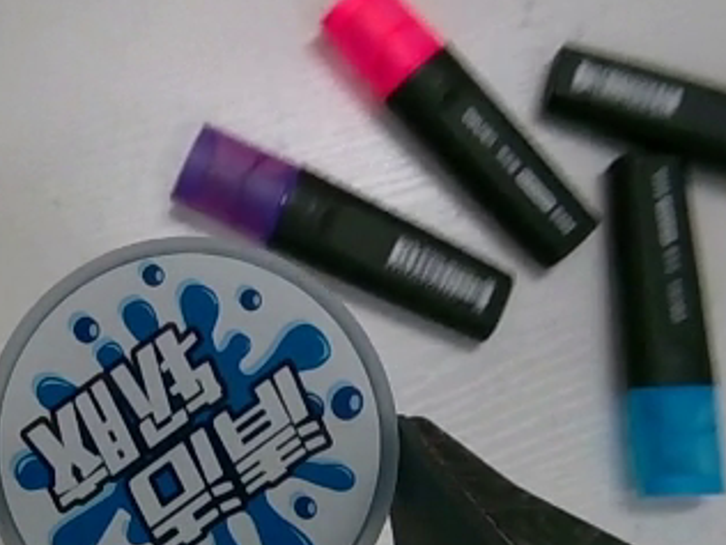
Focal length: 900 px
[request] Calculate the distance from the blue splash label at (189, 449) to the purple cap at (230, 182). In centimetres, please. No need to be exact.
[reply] 14cm
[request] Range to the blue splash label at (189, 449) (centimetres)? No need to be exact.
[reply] 14cm
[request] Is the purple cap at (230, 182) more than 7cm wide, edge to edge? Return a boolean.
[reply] False
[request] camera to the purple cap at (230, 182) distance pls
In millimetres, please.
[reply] 264mm
